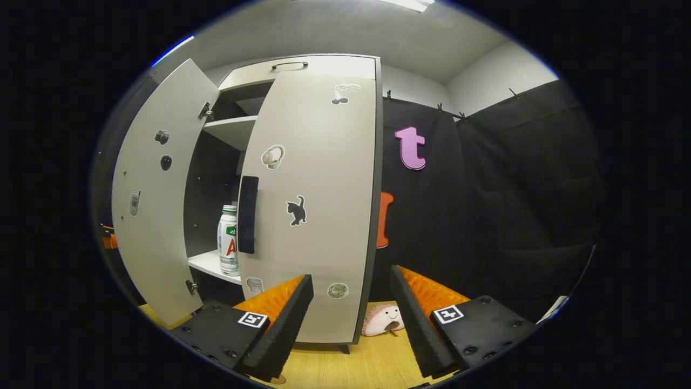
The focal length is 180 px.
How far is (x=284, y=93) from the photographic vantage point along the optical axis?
0.401 meters

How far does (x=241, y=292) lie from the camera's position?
1.816ft

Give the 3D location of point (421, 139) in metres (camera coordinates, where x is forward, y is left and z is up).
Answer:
(0.992, -0.489, 0.436)

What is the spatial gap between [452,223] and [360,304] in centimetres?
87.3

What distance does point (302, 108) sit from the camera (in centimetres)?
39.5

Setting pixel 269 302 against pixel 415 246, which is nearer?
pixel 269 302

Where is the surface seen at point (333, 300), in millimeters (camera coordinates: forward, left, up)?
(343, 31, -274)

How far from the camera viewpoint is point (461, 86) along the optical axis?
1.162 meters

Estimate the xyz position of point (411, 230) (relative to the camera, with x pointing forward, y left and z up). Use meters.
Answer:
(0.921, -0.372, -0.206)

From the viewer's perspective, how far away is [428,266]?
0.902 metres

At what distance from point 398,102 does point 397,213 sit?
0.877 m

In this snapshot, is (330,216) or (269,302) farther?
(330,216)

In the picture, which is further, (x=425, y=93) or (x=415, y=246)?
(x=425, y=93)

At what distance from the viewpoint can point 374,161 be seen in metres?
0.387

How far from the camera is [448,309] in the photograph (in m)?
0.063

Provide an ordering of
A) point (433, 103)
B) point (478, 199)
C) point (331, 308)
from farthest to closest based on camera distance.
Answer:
1. point (433, 103)
2. point (478, 199)
3. point (331, 308)

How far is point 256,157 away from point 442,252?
1.105m

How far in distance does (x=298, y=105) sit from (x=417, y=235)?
3.027 ft

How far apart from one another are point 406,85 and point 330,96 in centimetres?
140.0

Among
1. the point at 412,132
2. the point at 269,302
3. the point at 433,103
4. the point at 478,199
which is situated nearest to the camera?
the point at 269,302

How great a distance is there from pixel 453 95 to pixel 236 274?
7.142 feet

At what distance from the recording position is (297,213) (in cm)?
36.3

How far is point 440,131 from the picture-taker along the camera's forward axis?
1.019 meters
